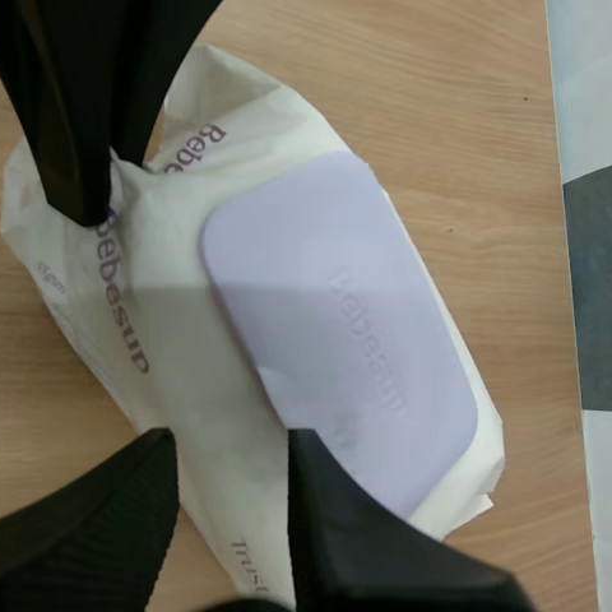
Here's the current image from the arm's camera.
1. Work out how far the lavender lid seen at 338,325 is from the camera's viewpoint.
about 0.144 m
